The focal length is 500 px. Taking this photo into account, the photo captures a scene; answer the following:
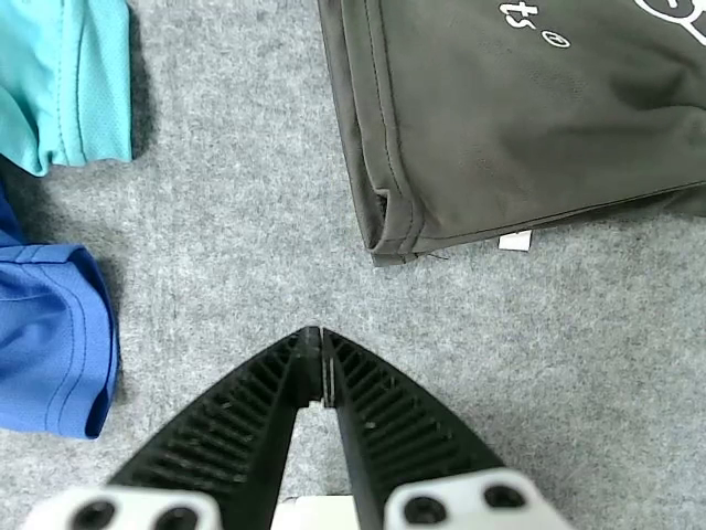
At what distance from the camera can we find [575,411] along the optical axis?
0.24 m

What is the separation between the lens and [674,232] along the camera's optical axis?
8.90 inches

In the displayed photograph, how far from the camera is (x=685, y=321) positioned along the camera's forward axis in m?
0.23

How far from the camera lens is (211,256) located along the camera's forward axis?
233 millimetres

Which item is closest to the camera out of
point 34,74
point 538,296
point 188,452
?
point 188,452

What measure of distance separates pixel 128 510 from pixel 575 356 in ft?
0.71

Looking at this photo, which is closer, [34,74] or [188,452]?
[188,452]

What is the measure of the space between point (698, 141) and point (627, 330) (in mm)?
88

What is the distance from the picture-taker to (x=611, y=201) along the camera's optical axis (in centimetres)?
22.0

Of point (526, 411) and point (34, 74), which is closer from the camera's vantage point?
point (34, 74)

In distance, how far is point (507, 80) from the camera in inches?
8.56

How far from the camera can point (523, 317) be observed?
234mm

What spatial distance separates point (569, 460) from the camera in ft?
0.80

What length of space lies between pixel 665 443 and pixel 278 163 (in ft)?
0.74

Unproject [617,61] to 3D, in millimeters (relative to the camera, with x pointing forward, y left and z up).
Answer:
(215, -118, 85)

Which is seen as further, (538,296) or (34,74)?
(538,296)

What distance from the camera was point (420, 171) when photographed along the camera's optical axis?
0.22m

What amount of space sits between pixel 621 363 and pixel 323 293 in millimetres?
143

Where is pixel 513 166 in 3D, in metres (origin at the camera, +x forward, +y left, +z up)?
(0.223, -0.077, 0.041)

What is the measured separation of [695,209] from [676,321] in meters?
0.05

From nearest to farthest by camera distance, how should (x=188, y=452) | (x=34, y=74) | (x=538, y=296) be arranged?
(x=188, y=452) < (x=34, y=74) < (x=538, y=296)

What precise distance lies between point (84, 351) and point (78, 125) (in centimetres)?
10.4

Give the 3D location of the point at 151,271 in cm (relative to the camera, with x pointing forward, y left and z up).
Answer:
(23.5, 8.8, -0.5)
